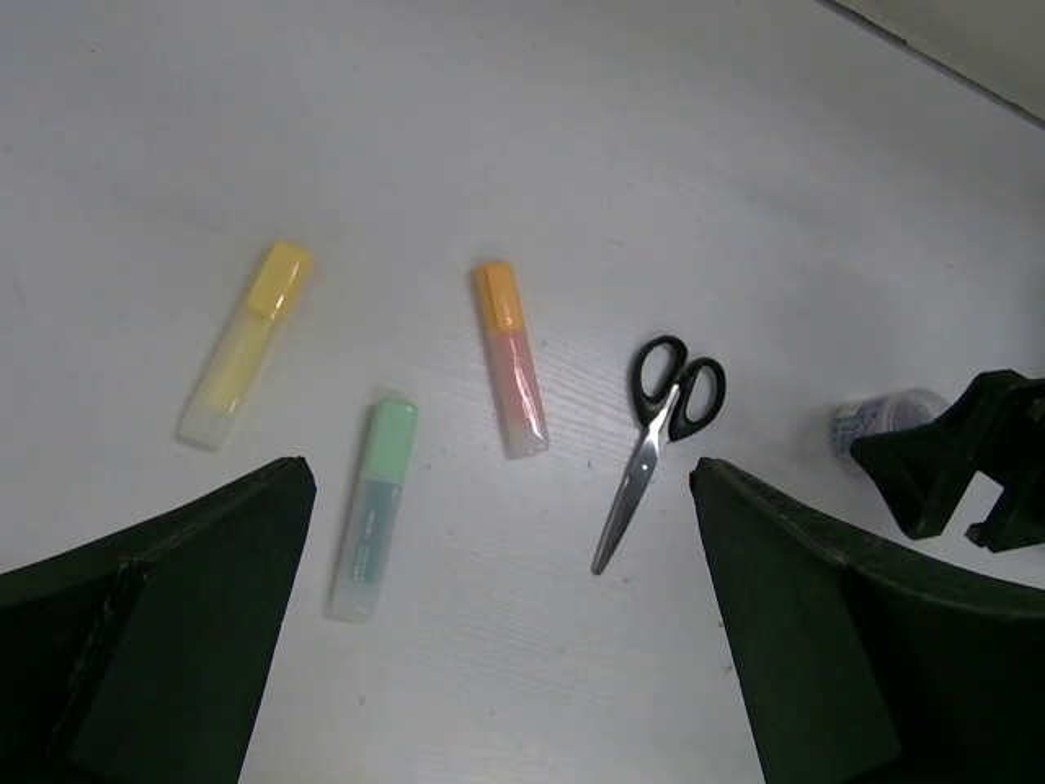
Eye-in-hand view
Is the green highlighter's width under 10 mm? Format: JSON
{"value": false}
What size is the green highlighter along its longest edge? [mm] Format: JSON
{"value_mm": 120}
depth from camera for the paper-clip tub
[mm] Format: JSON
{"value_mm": 406}
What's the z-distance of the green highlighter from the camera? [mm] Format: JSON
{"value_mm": 339}
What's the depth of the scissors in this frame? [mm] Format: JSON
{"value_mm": 402}
